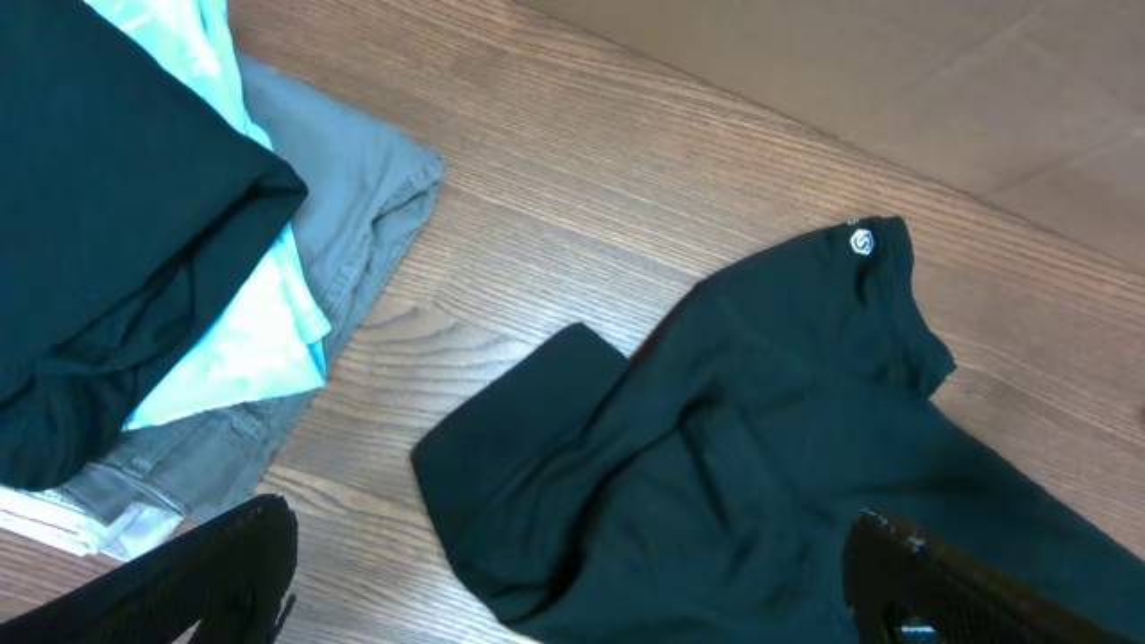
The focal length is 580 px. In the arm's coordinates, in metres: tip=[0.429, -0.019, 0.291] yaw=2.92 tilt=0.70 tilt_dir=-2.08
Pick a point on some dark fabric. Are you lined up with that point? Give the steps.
Dark fabric: pixel (650, 489)
Where the gripper would land if it went straight down: (464, 467)
Error right in the image ≈ 0.122 m
Error up in the image ≈ -0.014 m
Image right, in the arm's axes = (cos(yaw), sin(yaw)) = (cos(2.92), sin(2.92)) = (-0.976, 0.220)
Image up, in the arm's axes = (-sin(yaw), cos(yaw)) = (-0.220, -0.976)
Move = error right × image right + error up × image up = 0.122 × (-0.976, 0.220) + (-0.014) × (-0.220, -0.976) = (-0.116, 0.041) m
New position = tip + move = (0.429, -0.019) + (-0.116, 0.041) = (0.313, 0.022) m
Distance to move = √((-0.116)² + 0.041²) = 0.123 m
Lined up (within 0.02 m)? 0.123 ≥ 0.02, so no
